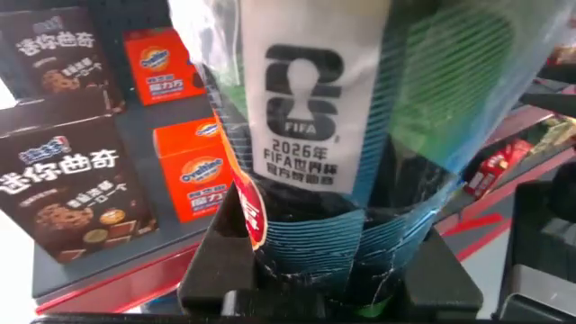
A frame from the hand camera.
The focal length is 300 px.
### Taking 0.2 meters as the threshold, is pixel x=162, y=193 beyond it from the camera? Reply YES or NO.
YES

